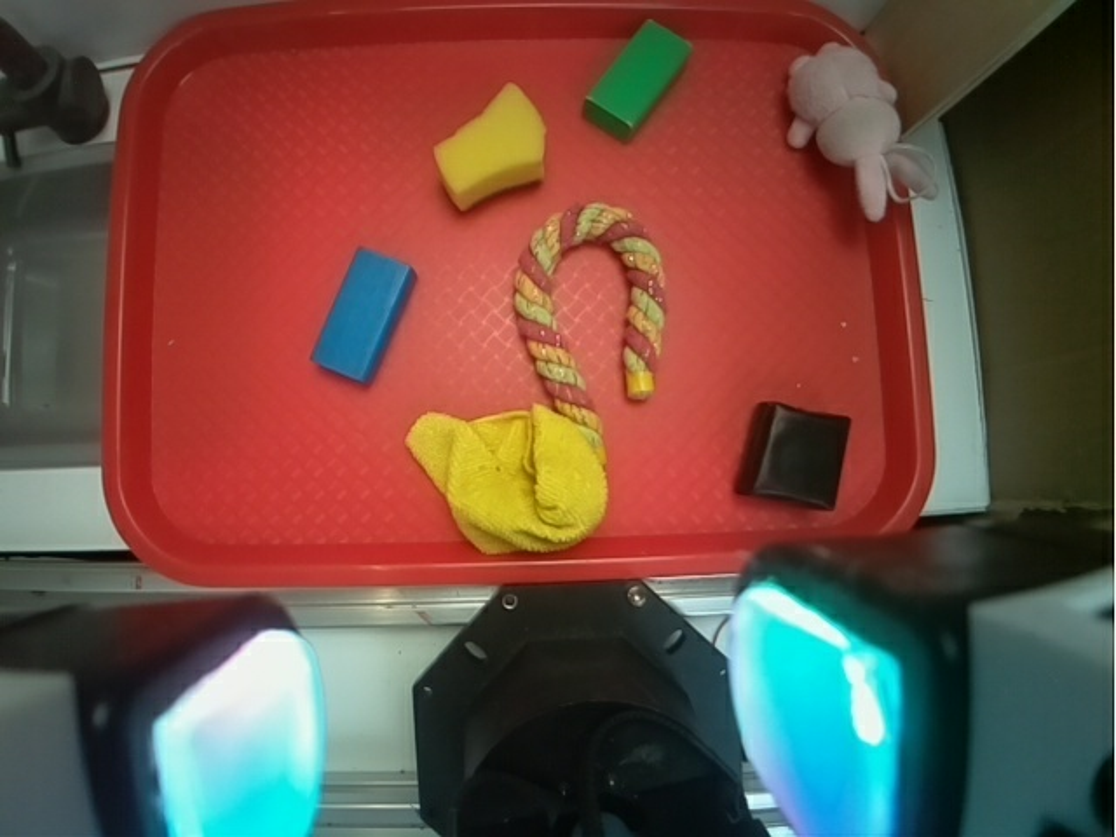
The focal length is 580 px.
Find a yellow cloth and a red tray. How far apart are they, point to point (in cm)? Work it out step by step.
Yellow cloth: at (513, 475), depth ~ 26.3 cm
Red tray: at (210, 506), depth ~ 27.5 cm
Difference across the image ~ 15.0 cm
Depth difference = 27.5 - 26.3 = 1.2 cm
Total distance = sqrt(difference across the image**2 + depth difference**2) = sqrt(15.0**2 + 1.2**2) = 15.0 cm
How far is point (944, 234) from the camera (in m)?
0.30
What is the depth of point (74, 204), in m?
0.30
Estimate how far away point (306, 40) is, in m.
0.29
